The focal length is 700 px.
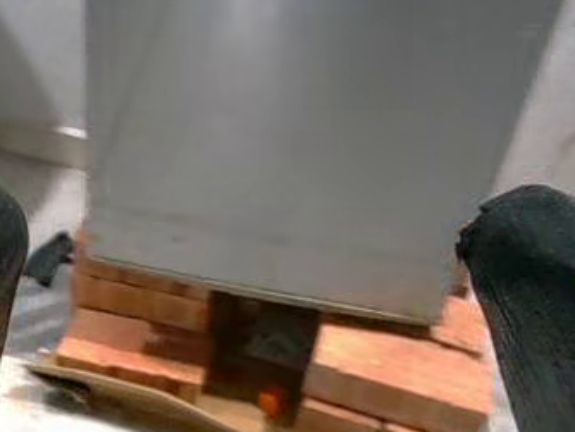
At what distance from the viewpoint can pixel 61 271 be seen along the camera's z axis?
3.631 ft

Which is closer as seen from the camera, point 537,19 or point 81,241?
point 537,19

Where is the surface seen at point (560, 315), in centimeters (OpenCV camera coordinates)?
(3.0, 1.1, 8.3)

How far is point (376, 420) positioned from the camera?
83.4 centimetres

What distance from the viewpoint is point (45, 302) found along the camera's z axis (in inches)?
41.28

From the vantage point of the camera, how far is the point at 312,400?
2.746ft

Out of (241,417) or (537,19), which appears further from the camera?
(241,417)

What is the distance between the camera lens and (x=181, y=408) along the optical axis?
863 mm

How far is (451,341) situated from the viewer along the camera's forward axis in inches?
34.21

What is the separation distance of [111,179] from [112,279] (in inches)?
8.46

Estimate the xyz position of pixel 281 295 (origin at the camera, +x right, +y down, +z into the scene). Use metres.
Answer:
(-0.009, 0.094, 0.834)

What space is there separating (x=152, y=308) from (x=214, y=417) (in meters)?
0.179

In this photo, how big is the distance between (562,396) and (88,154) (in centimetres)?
71.6

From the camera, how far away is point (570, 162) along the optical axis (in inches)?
44.72

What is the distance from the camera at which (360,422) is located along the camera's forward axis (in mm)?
835

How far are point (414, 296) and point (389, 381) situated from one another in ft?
0.326

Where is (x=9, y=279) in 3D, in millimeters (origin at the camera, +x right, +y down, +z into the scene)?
(-39, 9, 94)

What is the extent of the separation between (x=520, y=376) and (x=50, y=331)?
99.9cm

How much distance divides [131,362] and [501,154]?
525 millimetres

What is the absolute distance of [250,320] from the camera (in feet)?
3.456
